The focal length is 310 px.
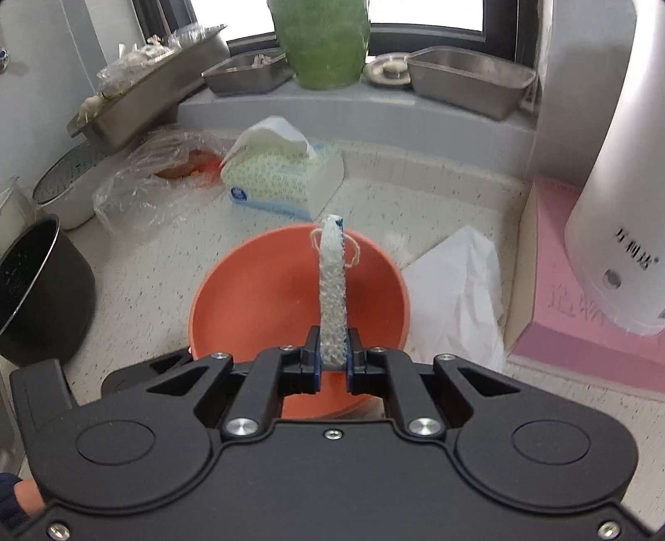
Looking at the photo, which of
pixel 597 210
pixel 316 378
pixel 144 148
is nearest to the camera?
pixel 316 378

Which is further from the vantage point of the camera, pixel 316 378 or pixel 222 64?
pixel 222 64

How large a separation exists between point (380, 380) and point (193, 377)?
0.056 meters

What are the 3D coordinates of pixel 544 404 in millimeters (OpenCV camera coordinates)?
(49, 32, 55)

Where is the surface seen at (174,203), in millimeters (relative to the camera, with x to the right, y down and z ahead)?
(-231, -92, 399)

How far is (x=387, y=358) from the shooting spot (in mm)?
90

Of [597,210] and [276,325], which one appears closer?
[597,210]

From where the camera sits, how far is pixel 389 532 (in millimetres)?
32

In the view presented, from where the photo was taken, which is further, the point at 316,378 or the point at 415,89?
the point at 415,89

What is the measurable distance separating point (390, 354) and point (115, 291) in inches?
14.99

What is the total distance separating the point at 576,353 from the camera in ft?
0.540

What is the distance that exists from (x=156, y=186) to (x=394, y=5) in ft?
1.541

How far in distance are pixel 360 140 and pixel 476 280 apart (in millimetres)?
219

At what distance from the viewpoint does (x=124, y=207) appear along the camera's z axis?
14.03 inches

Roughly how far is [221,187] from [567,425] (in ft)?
1.467

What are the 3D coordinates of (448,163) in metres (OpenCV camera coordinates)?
(0.126, -0.115, 0.316)

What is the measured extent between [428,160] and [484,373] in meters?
0.297

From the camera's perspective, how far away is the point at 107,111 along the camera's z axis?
32.8cm

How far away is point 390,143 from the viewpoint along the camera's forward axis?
0.339 metres

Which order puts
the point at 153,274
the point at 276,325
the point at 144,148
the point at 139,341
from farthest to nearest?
the point at 144,148, the point at 153,274, the point at 139,341, the point at 276,325

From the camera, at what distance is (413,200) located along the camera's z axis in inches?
13.65

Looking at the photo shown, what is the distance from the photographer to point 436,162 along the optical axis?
1.050 feet

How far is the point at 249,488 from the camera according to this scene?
1.57 inches
